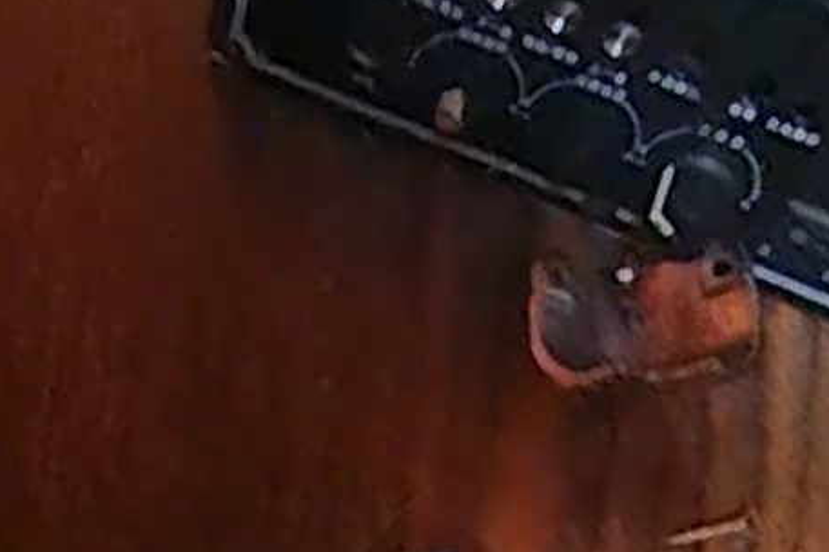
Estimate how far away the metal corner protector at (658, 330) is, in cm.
24.2
